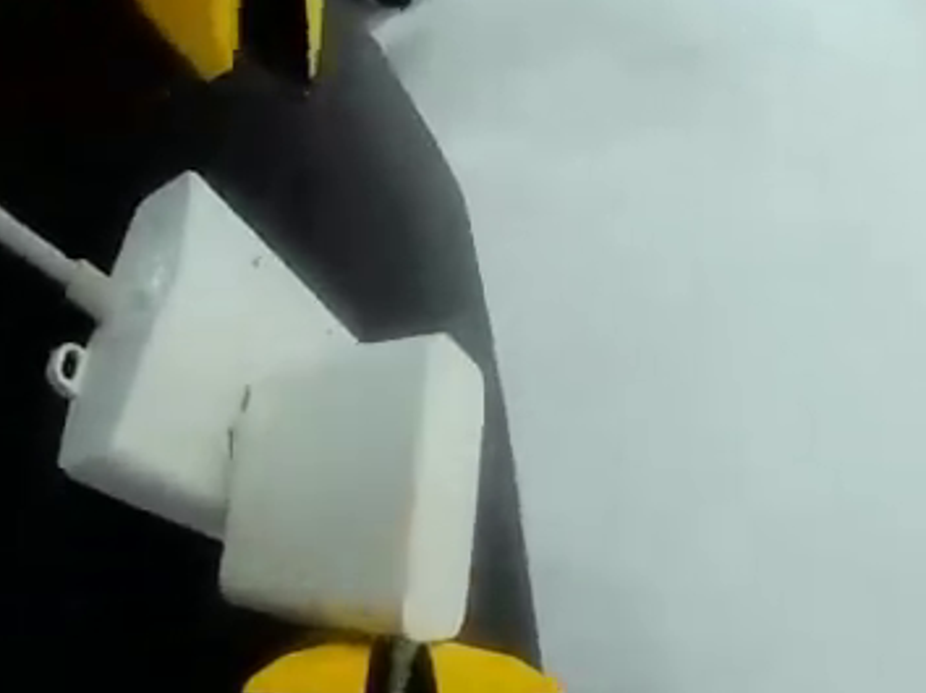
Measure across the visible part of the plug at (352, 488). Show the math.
Real size ≈ 6.1 cm
Endpoints: (340, 625), (366, 346)
Apparent size = sqrt((366 - 340)^2 + (625 - 346)^2) = 280 px
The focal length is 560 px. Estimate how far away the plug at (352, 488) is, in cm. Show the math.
Depth = focal length * real size / apparent size = 560 * 6.1 / 280 = 12.2 cm
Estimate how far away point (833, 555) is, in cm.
43.4
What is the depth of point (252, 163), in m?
0.244
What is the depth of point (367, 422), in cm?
11.7
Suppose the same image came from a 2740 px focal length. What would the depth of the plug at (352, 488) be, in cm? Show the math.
Depth = focal length * real size / apparent size = 2740 * 6.1 / 280 = 59.7 cm
